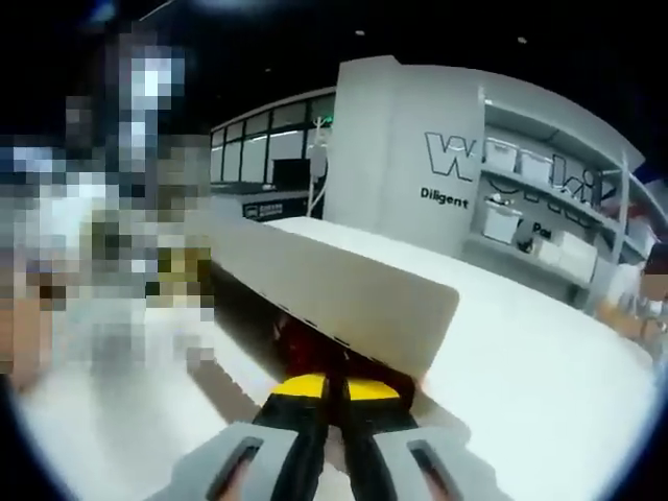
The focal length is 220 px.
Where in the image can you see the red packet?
[308, 343]

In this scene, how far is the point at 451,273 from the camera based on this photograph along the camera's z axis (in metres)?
0.512

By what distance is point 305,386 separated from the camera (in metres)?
0.094

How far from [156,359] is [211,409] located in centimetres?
10.2

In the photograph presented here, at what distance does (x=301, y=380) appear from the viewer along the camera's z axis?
10.2cm

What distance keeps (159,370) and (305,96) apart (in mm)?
4132

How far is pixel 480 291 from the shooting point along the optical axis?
1.422ft

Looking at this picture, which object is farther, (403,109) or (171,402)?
(403,109)

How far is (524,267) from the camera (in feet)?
5.033

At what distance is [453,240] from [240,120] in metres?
5.037

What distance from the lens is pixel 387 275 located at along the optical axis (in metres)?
0.079

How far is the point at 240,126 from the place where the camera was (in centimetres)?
394.2

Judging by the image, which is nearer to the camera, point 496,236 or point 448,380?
point 448,380

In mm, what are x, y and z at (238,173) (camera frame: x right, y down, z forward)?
(-2272, -2264, 4402)

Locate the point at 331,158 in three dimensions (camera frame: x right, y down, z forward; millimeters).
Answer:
(-59, -1319, 2331)

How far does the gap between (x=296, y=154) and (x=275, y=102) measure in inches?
51.87

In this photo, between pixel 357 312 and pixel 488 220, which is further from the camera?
pixel 488 220

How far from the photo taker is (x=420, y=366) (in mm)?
81
